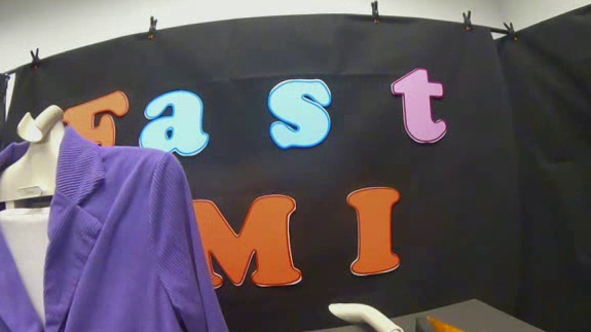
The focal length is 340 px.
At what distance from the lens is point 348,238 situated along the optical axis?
1.009 m

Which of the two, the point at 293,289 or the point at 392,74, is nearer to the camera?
the point at 293,289

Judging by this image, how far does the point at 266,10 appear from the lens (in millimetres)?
1255

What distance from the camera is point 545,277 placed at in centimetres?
90.5

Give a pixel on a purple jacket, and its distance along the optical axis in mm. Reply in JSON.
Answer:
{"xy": [111, 272], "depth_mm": 330}

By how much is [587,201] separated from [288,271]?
1023mm

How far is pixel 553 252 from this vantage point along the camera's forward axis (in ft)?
2.925

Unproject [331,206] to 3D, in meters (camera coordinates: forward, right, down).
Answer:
(1.013, 0.108, 0.139)

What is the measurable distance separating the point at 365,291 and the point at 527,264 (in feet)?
2.118

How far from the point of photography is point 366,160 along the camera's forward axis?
3.411 ft

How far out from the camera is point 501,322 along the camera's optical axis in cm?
54.1

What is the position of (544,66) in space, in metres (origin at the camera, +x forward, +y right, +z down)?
(0.962, 0.904, -0.470)

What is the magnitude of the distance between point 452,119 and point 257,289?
0.920 meters

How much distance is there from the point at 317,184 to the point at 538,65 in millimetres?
994

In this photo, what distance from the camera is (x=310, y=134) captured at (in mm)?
1032

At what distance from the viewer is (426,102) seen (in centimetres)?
107.4

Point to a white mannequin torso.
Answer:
[28,247]

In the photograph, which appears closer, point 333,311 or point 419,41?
point 333,311

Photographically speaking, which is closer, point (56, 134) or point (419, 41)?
point (56, 134)
